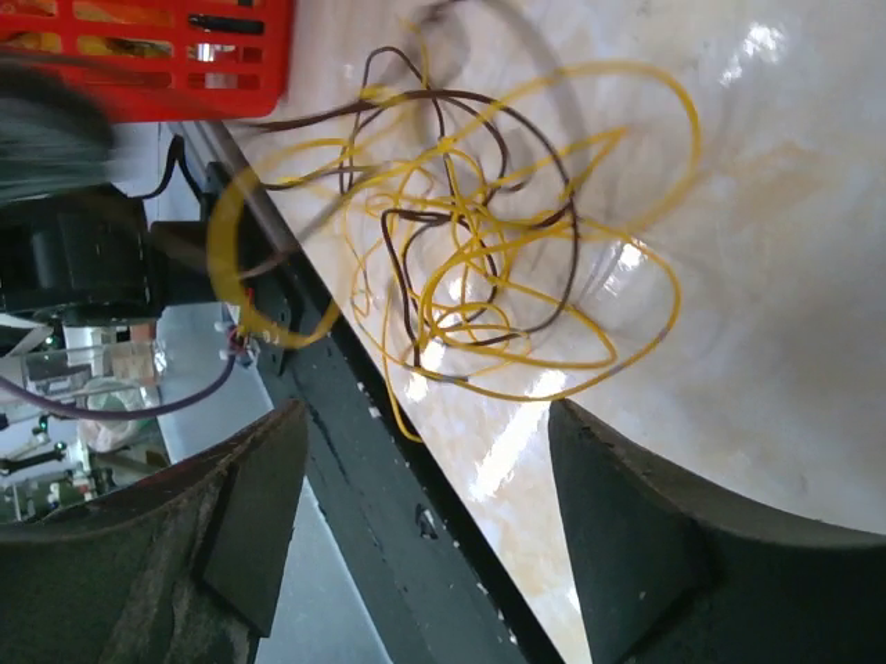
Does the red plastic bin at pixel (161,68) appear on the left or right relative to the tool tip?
Left.
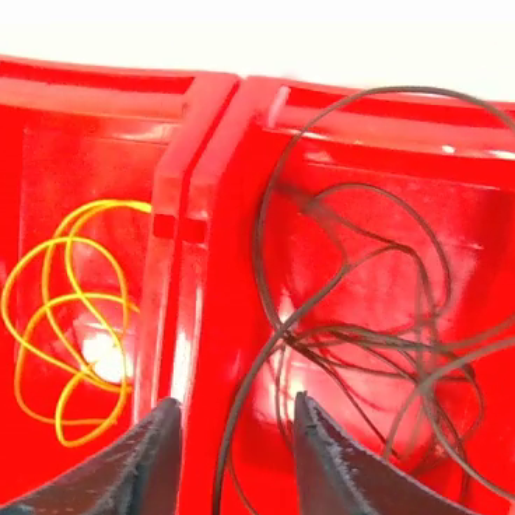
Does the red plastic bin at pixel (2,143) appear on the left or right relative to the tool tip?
Left.
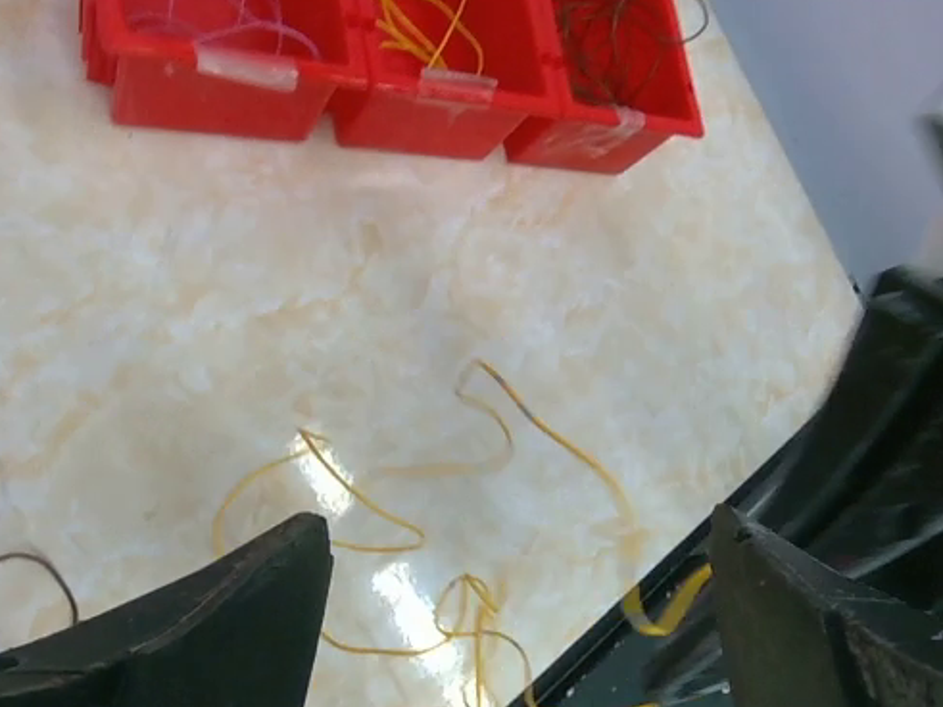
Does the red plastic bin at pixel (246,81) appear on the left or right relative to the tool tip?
Left.
